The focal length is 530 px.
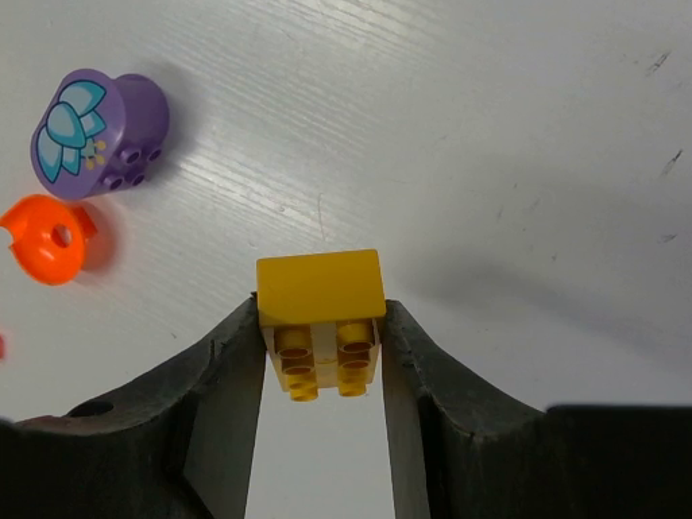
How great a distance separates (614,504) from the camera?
0.102 feet

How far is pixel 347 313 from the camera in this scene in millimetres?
131

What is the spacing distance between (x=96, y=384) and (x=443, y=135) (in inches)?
9.37

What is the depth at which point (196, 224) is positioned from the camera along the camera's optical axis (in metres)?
0.260

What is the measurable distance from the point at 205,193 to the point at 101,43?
0.287 feet

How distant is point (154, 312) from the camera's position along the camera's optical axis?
0.280 metres

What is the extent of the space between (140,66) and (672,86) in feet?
0.737

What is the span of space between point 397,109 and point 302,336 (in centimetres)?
12.2

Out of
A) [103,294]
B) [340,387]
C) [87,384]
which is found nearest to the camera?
[340,387]

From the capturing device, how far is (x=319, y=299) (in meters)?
0.132

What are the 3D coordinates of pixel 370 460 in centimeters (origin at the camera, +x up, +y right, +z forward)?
(-10.0, 1.2, 26.6)

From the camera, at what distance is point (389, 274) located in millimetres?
239

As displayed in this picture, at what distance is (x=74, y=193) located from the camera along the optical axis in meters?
0.238

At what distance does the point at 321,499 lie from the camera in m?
0.281

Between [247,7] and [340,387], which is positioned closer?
[340,387]

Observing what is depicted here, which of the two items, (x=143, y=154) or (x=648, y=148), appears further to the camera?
(x=143, y=154)

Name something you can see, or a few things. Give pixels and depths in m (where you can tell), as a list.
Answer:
- tabletop [549, 86]: 0.201 m
- orange ring [46, 236]
- yellow brick [320, 309]: 0.132 m

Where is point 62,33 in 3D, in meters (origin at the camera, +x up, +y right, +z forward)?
(0.111, -0.139, 0.254)
